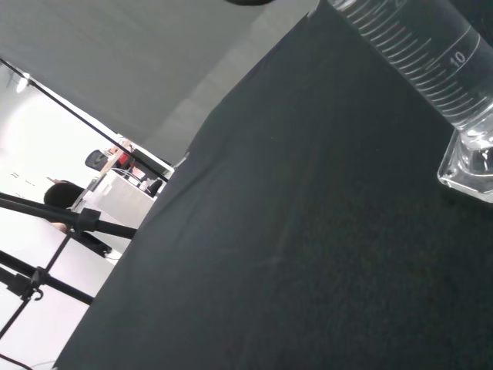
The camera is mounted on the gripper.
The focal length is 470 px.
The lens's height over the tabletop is 4.4 inches.
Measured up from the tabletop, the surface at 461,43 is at 1.9 inches.
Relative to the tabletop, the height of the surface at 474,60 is 1.6 inches.
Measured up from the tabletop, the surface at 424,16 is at 2.5 inches.
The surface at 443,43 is 2.1 inches above the tabletop.
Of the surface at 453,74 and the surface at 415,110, the surface at 415,110 is lower.
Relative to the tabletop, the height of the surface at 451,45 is 2.0 inches.
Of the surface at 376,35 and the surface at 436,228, the surface at 376,35 is higher.
